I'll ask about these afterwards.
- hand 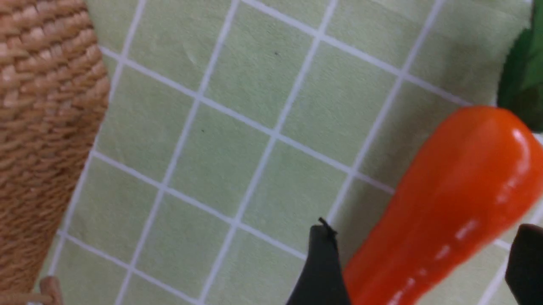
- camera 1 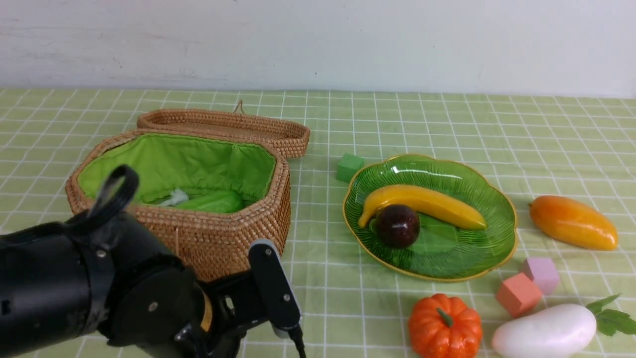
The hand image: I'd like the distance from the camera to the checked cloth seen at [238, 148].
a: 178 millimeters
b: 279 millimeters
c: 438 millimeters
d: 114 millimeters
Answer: a
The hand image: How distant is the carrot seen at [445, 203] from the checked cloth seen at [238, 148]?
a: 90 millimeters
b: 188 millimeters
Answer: a
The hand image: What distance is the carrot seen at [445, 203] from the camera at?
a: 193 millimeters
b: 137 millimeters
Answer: b
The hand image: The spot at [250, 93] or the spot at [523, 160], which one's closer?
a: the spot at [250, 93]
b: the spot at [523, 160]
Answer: b
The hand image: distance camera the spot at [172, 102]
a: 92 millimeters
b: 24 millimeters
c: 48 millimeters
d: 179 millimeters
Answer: d
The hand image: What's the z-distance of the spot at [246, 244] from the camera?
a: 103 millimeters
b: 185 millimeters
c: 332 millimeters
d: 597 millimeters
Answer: b
